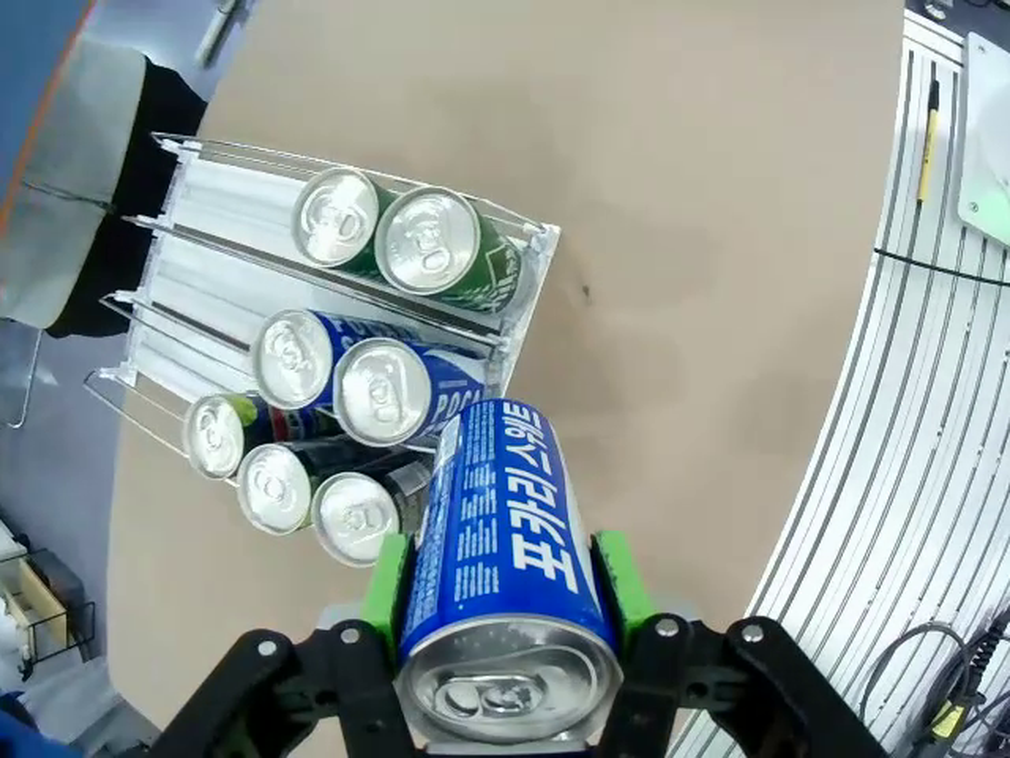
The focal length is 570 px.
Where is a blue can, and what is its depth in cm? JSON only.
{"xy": [398, 387], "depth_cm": 26.4}
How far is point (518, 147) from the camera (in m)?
0.39
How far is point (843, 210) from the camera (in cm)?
34.0
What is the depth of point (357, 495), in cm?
28.8
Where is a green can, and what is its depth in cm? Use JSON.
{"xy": [338, 206], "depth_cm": 27.0}
